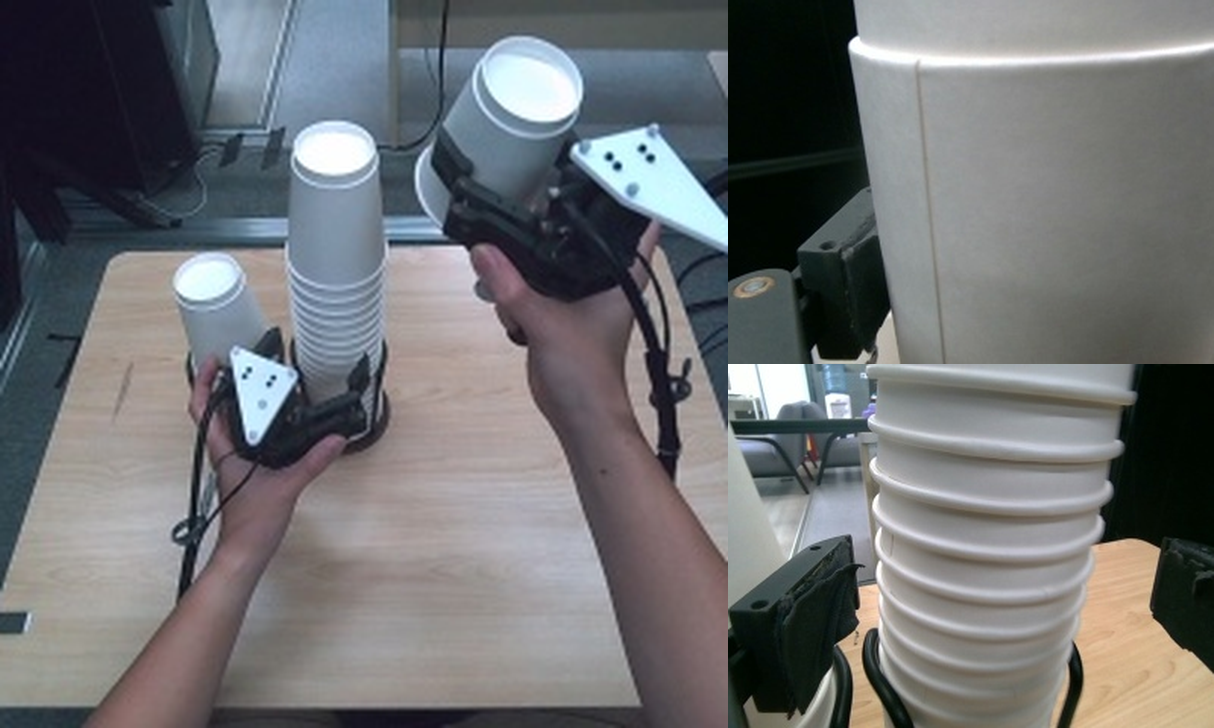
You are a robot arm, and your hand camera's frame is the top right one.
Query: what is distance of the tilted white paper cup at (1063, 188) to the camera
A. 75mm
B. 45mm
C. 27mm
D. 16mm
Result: B. 45mm
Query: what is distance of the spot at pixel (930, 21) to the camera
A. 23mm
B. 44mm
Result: B. 44mm
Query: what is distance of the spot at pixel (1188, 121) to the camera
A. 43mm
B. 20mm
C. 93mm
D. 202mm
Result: A. 43mm
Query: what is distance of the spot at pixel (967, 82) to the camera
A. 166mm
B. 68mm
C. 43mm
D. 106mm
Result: C. 43mm
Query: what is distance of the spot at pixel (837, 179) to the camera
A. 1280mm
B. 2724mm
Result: A. 1280mm
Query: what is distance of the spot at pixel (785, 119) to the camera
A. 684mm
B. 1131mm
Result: B. 1131mm
